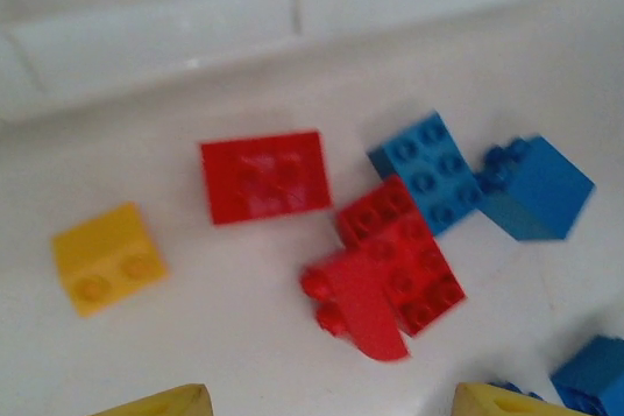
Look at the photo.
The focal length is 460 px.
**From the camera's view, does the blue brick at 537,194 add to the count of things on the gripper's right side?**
Yes

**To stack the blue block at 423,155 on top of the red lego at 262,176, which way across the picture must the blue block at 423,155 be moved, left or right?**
Left

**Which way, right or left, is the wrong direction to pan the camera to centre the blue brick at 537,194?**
Left

